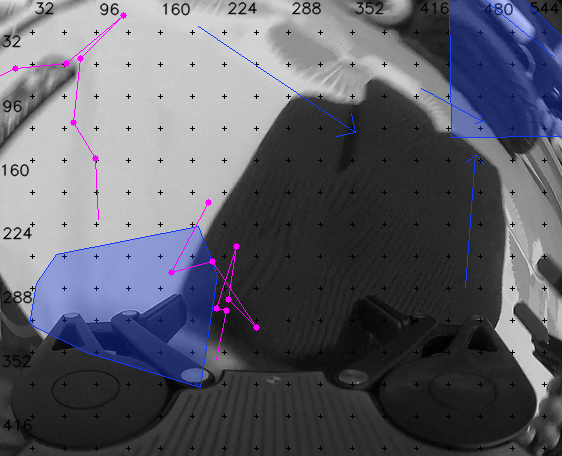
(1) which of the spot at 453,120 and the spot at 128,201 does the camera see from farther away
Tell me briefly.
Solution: It would be the spot at 453,120.
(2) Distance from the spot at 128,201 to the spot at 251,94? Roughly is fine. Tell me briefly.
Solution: That's roughly 7 in.
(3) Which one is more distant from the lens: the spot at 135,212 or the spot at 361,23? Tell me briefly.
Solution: The spot at 361,23, I'd say.
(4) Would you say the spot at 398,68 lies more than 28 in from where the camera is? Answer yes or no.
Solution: no
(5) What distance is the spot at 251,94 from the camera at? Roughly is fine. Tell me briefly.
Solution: The spot at 251,94 sits about 11 in away.
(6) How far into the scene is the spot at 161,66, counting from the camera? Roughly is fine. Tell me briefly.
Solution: Depth: 10 in.
